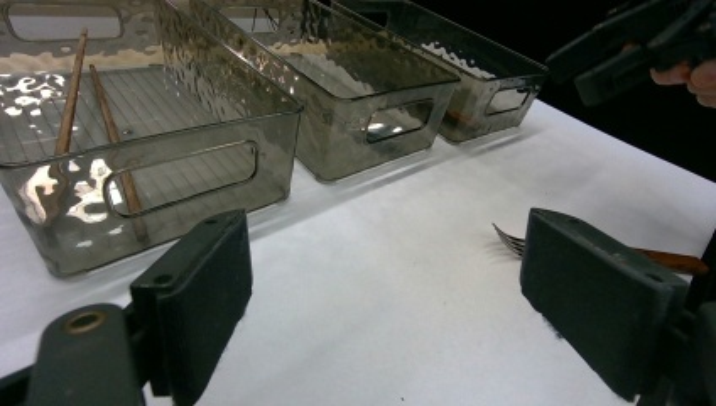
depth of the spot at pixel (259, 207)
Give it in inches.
10.3 in
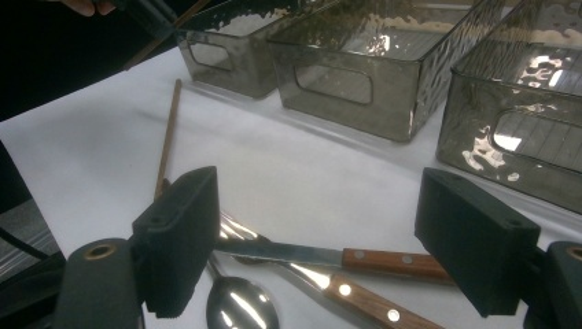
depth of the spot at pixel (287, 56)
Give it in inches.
11.2 in
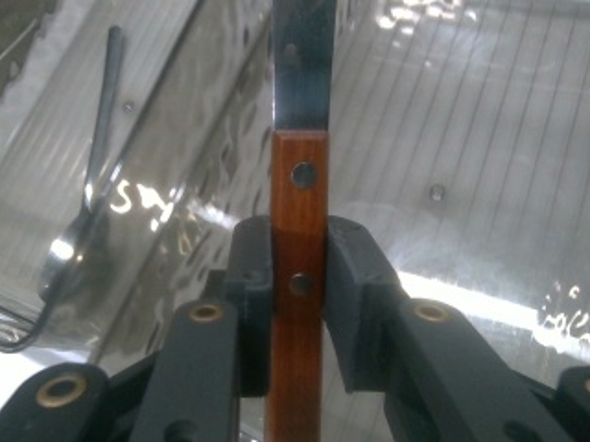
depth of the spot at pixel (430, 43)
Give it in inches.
8.8 in
